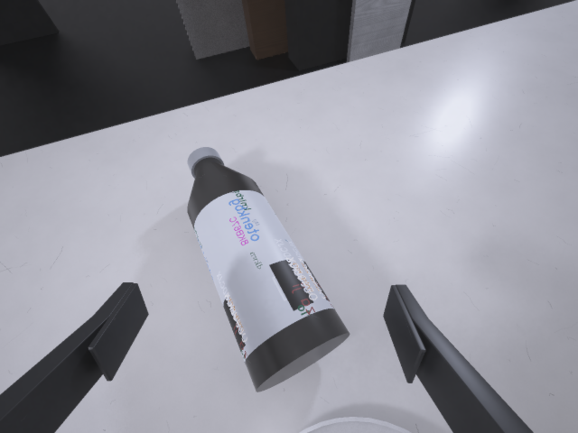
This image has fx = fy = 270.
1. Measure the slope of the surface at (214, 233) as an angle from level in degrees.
32°
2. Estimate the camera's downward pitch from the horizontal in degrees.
55°
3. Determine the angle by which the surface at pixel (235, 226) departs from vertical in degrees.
86°
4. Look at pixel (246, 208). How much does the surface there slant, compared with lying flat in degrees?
19°
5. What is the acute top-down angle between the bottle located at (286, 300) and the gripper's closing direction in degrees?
62°
